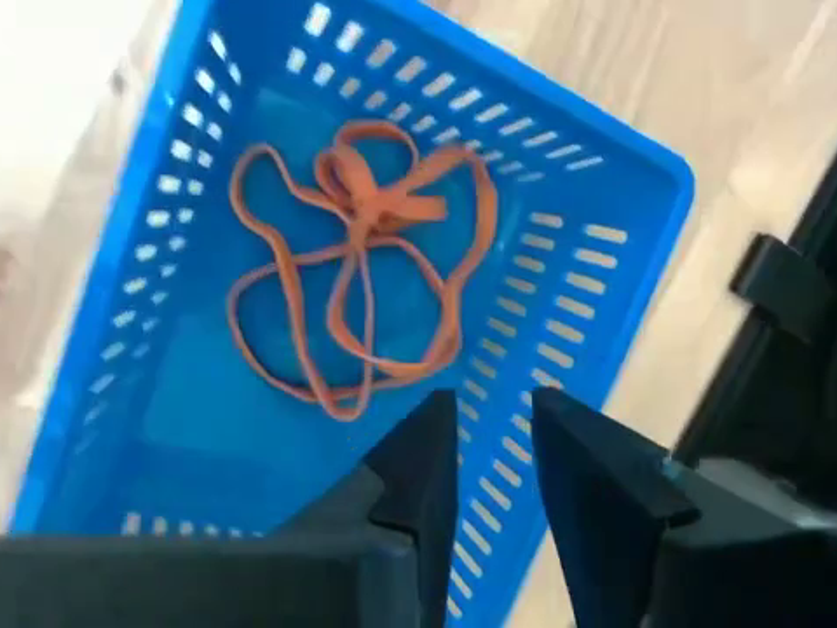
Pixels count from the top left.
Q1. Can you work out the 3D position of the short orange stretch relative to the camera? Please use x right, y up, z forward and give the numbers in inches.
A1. -0.6, 1.1, 5.9

